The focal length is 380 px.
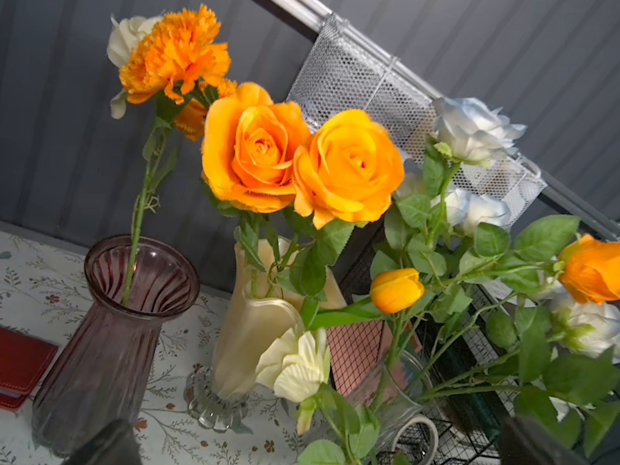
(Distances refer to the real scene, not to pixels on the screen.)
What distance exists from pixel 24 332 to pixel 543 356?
576 millimetres

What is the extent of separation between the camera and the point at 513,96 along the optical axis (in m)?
0.589

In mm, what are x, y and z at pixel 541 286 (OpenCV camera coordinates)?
(235, 50, 380)

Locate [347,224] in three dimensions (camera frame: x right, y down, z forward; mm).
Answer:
(25, -6, 255)

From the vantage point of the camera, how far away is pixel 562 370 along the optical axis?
34.8 centimetres

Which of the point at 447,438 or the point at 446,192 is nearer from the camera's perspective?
the point at 446,192

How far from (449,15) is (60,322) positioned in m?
0.642

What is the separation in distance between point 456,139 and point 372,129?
0.447 feet

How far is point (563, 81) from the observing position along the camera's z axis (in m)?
0.588

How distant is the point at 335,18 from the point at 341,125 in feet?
0.994

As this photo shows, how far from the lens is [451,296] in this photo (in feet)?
1.353

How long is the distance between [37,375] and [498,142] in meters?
0.515

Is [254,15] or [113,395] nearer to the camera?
[113,395]

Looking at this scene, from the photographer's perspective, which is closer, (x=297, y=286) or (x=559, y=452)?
(x=559, y=452)

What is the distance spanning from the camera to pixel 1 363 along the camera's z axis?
402 millimetres

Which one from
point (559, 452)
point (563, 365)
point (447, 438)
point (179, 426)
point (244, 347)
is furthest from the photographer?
point (447, 438)

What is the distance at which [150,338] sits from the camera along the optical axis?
35.9 centimetres

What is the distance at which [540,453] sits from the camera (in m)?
0.079

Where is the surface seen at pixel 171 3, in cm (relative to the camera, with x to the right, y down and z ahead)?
(-17.0, -26.4, 45.9)

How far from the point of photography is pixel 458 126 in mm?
327

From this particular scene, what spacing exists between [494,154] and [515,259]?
0.357 feet

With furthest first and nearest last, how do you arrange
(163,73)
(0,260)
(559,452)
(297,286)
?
(0,260) → (297,286) → (163,73) → (559,452)

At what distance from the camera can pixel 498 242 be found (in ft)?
1.222
